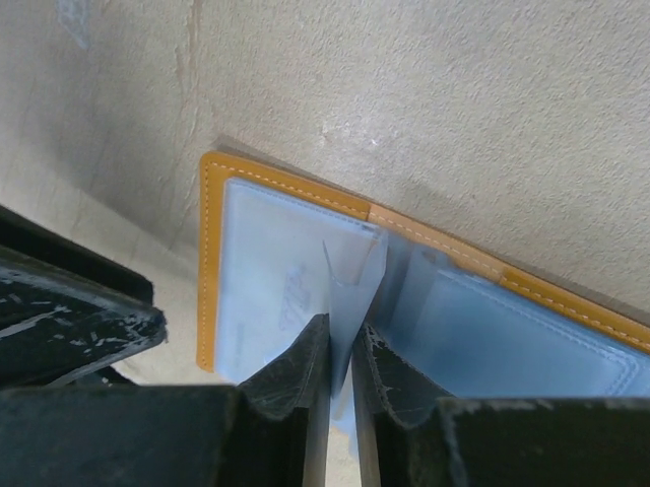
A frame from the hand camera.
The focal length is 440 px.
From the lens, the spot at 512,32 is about 10 centimeters away.
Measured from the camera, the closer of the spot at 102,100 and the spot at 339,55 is the spot at 339,55.
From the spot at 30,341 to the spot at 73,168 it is 9 centimeters.
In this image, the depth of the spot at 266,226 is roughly 15 centimeters.
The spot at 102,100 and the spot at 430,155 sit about 13 centimeters from each other.
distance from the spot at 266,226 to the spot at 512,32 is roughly 9 centimeters
